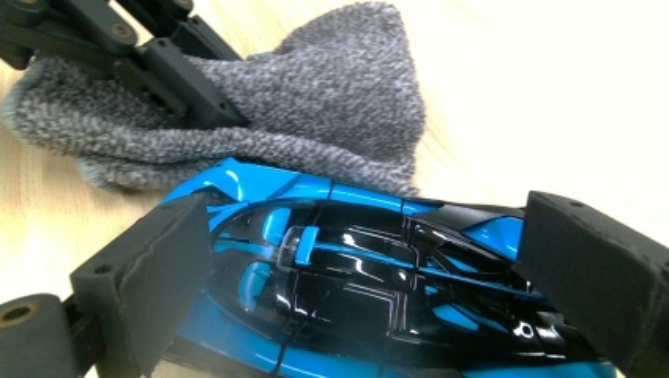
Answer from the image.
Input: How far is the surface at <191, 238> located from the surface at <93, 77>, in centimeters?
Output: 7.7 cm.
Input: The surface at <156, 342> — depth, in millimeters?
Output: 65 mm.
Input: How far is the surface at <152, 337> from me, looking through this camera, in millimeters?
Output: 63 mm.
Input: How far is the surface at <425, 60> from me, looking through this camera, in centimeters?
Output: 19.9 cm.
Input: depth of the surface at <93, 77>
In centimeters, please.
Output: 11.3 cm.
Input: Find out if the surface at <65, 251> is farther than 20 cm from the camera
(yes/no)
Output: No.
